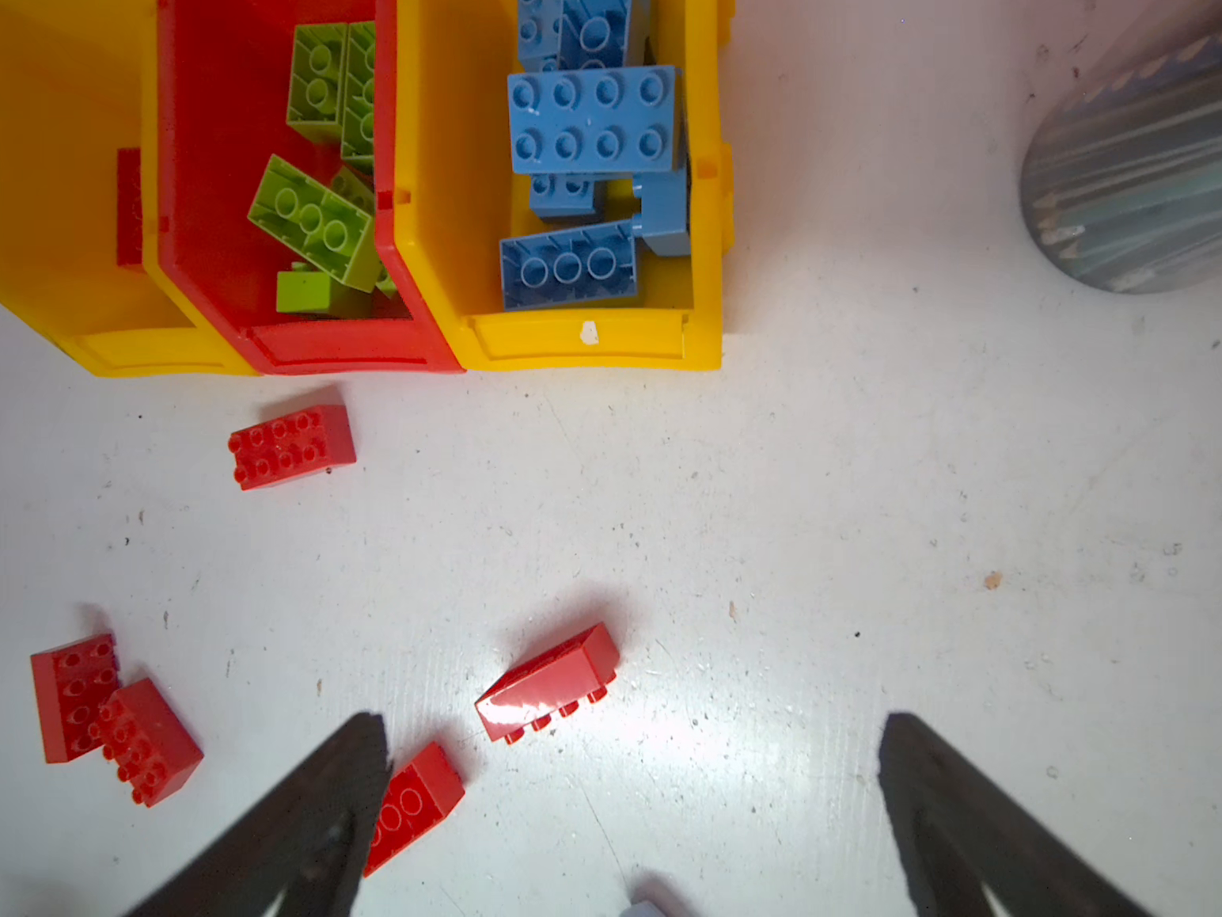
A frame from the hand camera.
Prompt: If pixel rows were numbered from the bottom of the photo upward, which of the stray blue brick at (574, 265) or the red lego at (542, 687) would sit on a higher-numbered row?
Response: the stray blue brick

Prompt: If this picture were rotated 90 degrees clockwise, which of the stray blue brick at (574, 265) or the red lego at (542, 687) would be further left?
Response: the red lego

